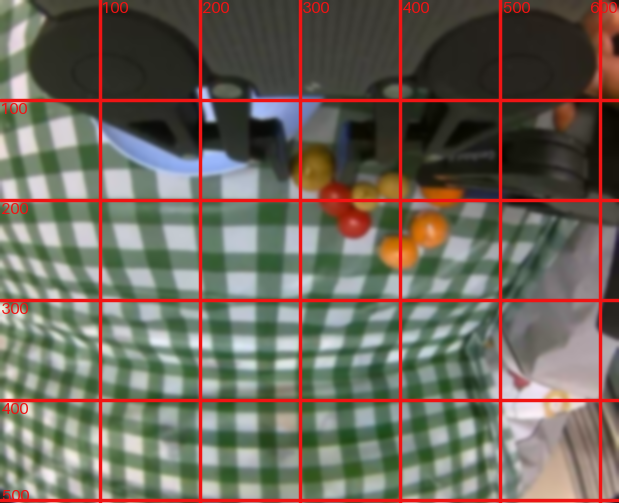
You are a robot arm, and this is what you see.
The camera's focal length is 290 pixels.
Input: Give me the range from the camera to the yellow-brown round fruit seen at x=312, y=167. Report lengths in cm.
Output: 14 centimetres.
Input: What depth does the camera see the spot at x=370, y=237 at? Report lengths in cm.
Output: 30 centimetres.
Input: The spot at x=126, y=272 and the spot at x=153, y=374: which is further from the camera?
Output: The spot at x=153, y=374.
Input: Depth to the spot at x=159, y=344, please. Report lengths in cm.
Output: 35 centimetres.
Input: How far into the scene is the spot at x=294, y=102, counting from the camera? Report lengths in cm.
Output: 19 centimetres.
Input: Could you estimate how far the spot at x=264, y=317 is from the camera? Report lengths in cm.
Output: 35 centimetres.
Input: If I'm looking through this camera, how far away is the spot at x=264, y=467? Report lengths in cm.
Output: 32 centimetres.
